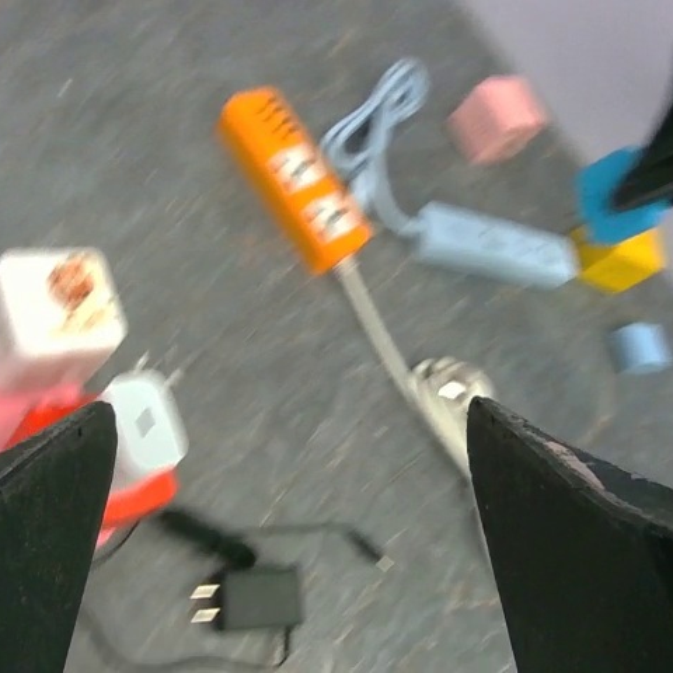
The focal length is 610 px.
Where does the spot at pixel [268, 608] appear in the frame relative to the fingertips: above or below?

below

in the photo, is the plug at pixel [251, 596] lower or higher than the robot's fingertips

lower

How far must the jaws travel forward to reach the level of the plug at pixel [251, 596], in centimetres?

2.5

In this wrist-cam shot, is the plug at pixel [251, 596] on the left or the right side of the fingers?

left

